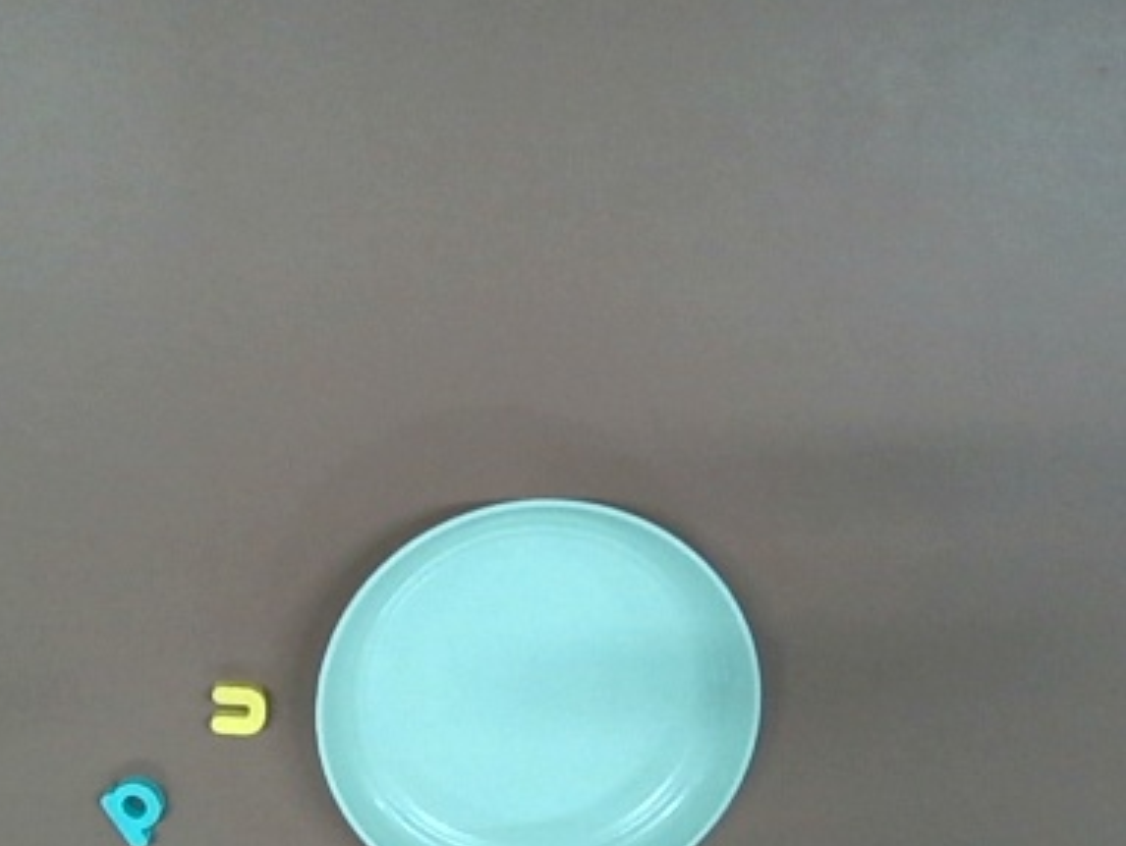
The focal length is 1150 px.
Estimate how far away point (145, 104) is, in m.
0.448
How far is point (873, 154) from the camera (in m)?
0.470
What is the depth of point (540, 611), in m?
0.514
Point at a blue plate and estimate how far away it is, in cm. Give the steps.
Position in the image: (540, 682)
Edges: (316, 705), (759, 705)
Apparent size = 759 − 316 = 443 px
Actual size ≈ 19.7 cm
Distance = focal length × actual size ÷ apparent size = 1150 × 19.7 ÷ 443 = 51.1 cm
